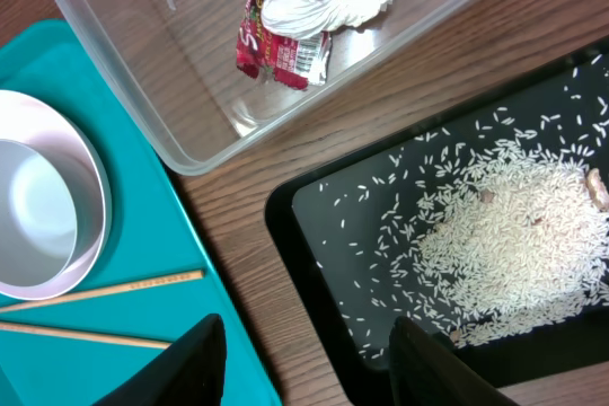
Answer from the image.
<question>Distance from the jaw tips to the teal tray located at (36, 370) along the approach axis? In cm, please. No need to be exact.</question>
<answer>Looking down the gripper's axis, the fingertips are behind the teal tray located at (36, 370) by 20 cm.</answer>
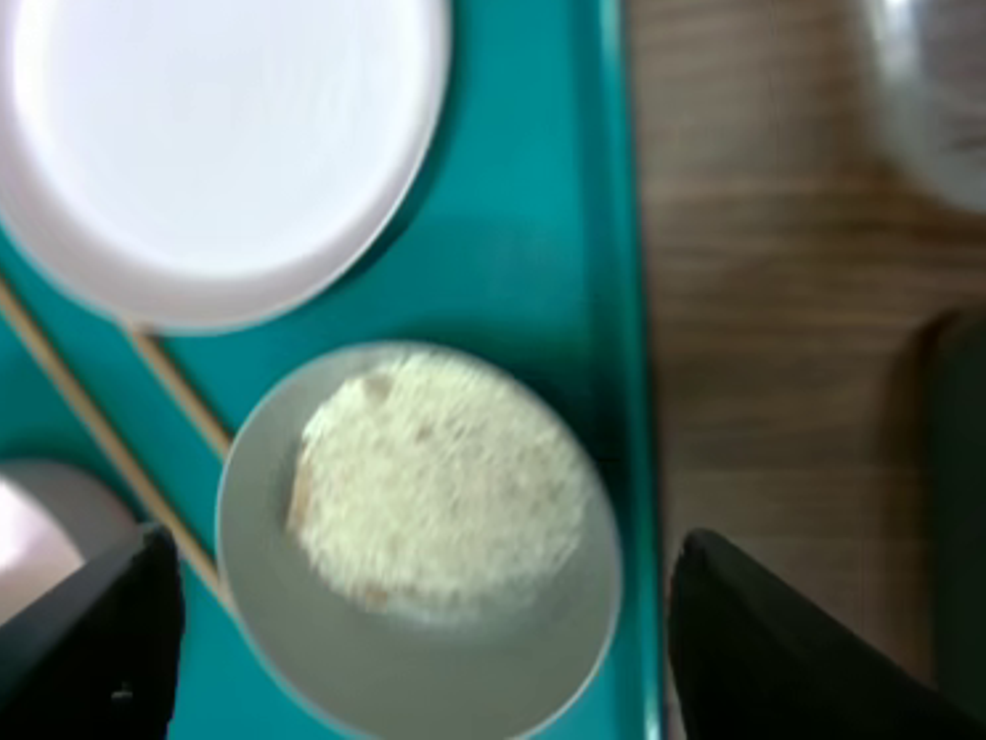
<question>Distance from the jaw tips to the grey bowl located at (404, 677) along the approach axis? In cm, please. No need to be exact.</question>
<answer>Looking down the gripper's axis, the fingertips are behind the grey bowl located at (404, 677) by 11 cm.</answer>
